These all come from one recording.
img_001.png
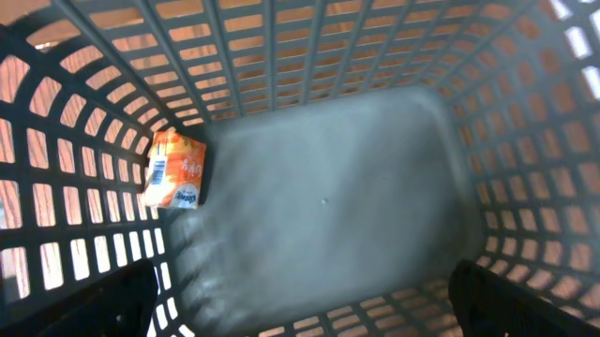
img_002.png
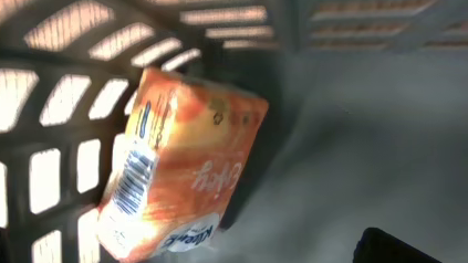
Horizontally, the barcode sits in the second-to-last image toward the left.
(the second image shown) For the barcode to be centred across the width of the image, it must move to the right.
